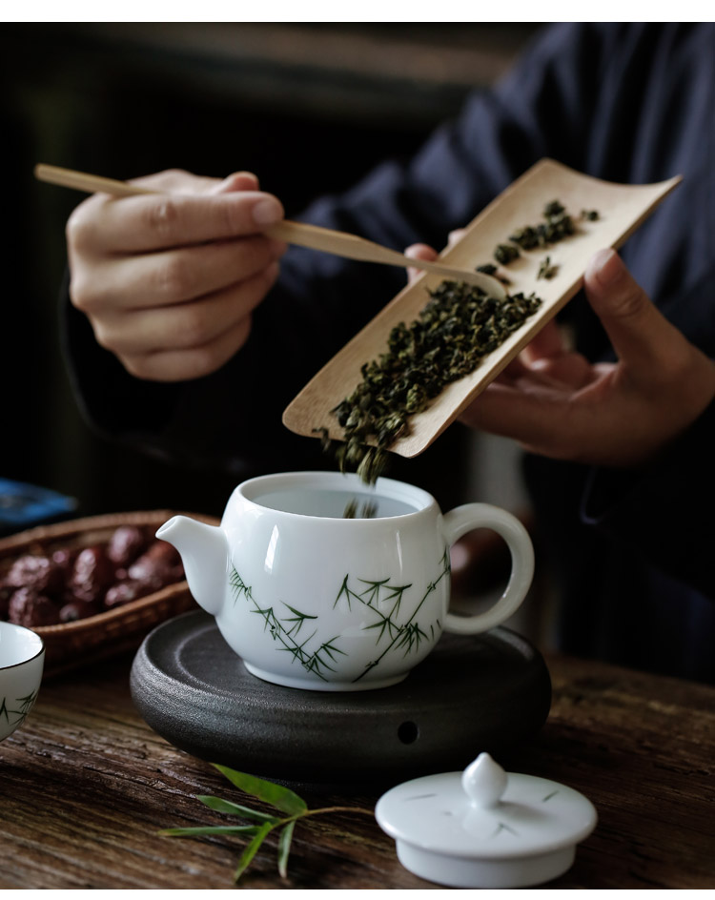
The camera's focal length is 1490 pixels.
larger physical object the teapot lid or the black ceramic teapot stand	the black ceramic teapot stand
the bamboo tea scoop @ x=286, y=232 tip-to-tip length	8.1 inches
the black ceramic teapot stand camera range	20.4 inches
the bamboo tea scoop @ x=286, y=232 depth value	25.4 inches
